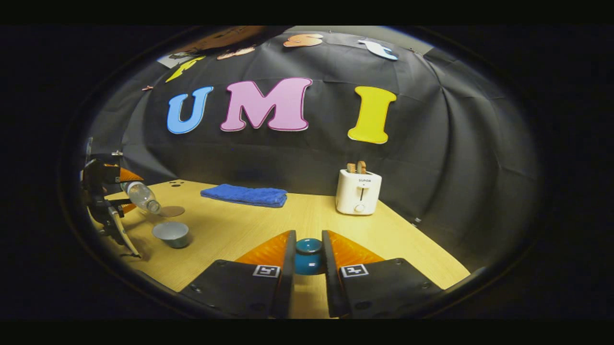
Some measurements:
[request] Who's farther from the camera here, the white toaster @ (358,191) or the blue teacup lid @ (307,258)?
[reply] The white toaster.
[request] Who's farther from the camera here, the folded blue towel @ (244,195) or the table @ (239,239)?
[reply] The folded blue towel.
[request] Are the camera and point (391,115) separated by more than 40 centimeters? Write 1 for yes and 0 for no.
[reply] 1
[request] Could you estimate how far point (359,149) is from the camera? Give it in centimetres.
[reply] 58.3 centimeters.
